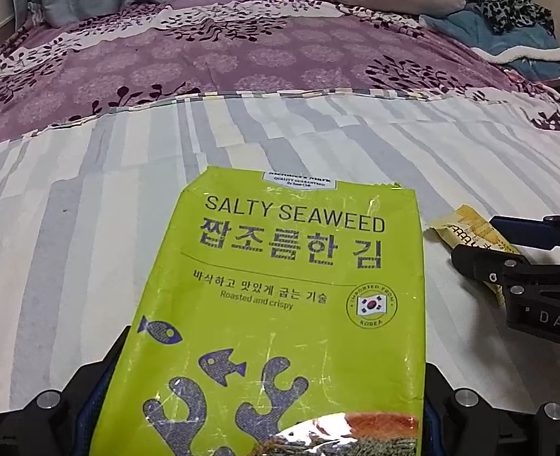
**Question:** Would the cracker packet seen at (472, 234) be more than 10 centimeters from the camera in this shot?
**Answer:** Yep.

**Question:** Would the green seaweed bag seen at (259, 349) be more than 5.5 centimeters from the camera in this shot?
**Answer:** Yep.

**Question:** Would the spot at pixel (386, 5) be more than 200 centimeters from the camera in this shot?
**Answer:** Nope.

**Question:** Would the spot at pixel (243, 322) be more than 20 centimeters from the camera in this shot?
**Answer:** Nope.

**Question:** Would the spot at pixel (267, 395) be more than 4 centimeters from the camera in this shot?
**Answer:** Yep.

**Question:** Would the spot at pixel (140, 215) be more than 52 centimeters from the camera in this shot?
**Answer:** Nope.

